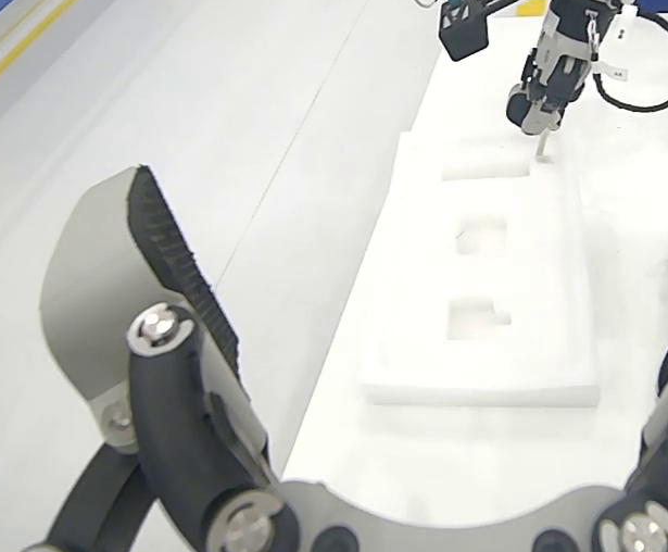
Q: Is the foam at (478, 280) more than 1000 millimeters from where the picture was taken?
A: no
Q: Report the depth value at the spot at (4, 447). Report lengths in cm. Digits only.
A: 144.2
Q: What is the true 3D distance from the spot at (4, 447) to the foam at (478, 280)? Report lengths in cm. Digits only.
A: 137.7
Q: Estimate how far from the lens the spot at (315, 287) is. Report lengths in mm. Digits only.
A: 1333
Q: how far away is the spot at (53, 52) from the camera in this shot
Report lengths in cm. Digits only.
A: 248.1
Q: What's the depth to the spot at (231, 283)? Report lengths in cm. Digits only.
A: 143.8
